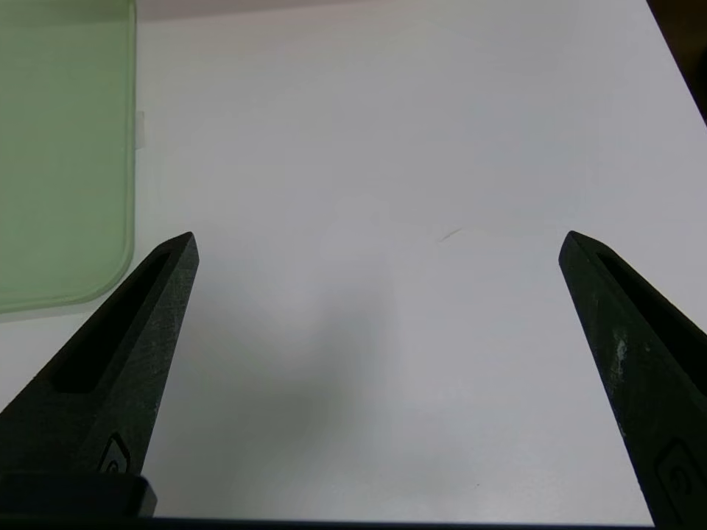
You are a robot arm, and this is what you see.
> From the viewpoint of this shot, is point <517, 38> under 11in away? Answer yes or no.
No
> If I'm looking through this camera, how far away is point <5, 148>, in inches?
12.1in
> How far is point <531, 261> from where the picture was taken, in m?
0.298m
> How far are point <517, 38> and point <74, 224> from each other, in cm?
34.0cm
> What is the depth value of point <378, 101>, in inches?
13.3in
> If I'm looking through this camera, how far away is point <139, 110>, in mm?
326mm
